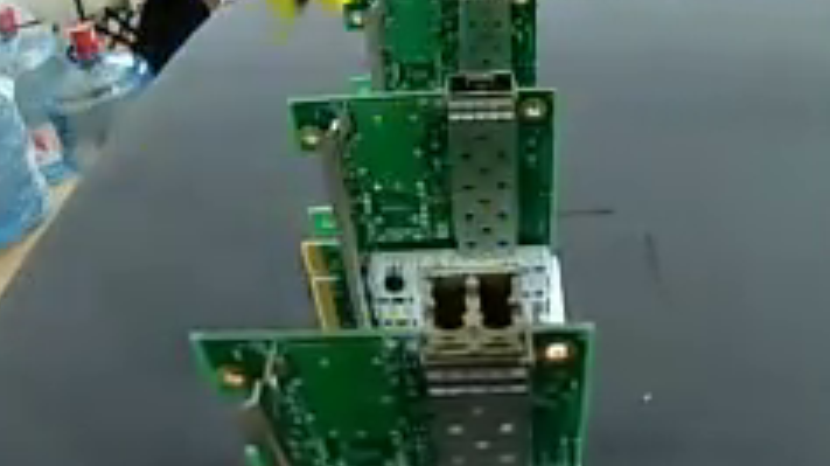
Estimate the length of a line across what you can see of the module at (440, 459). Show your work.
Real size: about 6.1 cm
Edge pixels: (254, 465), (579, 455)
Apparent size = sqrt((579 - 254)^2 + (465 - 455)^2) = 325 px
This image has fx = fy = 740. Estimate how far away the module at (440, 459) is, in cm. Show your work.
Depth = focal length * real size / apparent size = 740 * 6.1 / 325 = 13.9 cm
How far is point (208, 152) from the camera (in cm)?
43.2
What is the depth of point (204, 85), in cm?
50.3
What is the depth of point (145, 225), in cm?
37.9
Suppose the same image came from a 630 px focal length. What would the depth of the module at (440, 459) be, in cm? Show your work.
Depth = focal length * real size / apparent size = 630 * 6.1 / 325 = 11.8 cm
